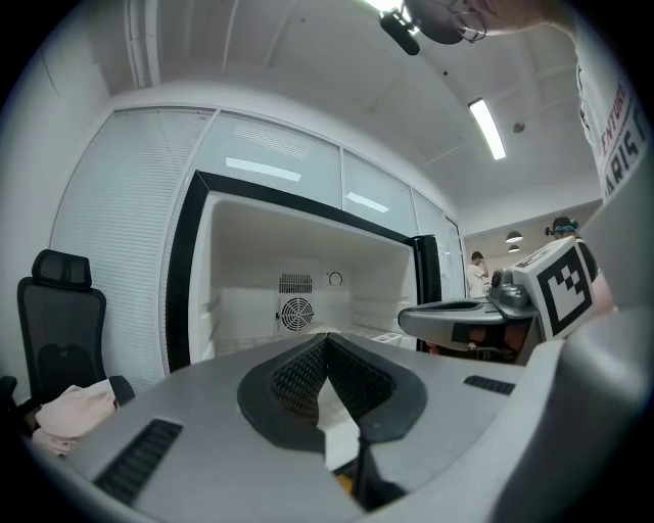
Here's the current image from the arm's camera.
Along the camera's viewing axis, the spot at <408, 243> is 0.306 m out.
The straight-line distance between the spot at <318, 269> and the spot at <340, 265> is 0.076 m.
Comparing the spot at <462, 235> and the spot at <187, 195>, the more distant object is the spot at <462, 235>.
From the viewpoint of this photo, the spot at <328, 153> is 1.149 m away.
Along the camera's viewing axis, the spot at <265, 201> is 0.151 m out.
